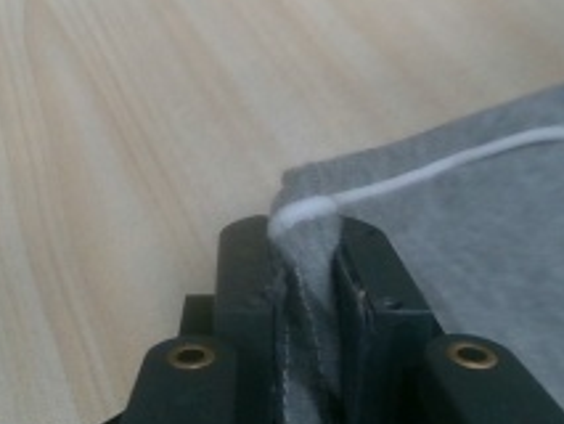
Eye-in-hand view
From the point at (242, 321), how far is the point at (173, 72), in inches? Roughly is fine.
4 inches
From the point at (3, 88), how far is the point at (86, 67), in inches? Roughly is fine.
1 inch
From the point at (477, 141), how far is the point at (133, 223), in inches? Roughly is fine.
3 inches
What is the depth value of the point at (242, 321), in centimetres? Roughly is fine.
8 centimetres
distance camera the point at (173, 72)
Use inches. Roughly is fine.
6 inches
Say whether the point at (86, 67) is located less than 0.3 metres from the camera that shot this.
yes
